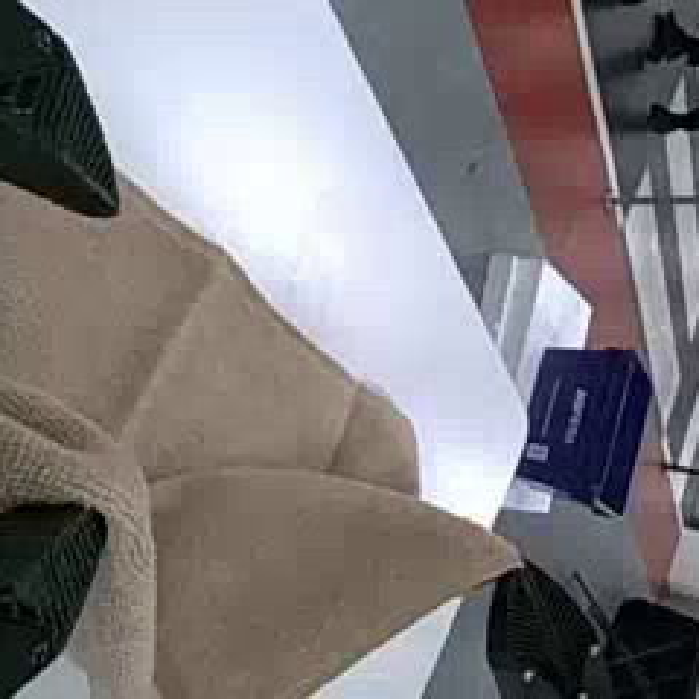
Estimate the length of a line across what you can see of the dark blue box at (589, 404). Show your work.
Physical span ≈ 50.9 cm
Endpoints: (569, 497), (602, 350)
Apparent span = √((602 − 569)² + (497 − 350)²) = 151 px
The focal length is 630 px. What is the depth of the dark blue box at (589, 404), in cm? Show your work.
Depth = focal length × physical span / apparent span = 630 × 50.9 / 151 = 212.4 cm
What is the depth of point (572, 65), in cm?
278.0
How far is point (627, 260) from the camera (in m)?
3.682
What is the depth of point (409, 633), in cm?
62.7
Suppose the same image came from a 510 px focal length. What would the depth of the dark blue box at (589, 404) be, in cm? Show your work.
Depth = focal length × physical span / apparent span = 510 × 50.9 / 151 = 171.9 cm
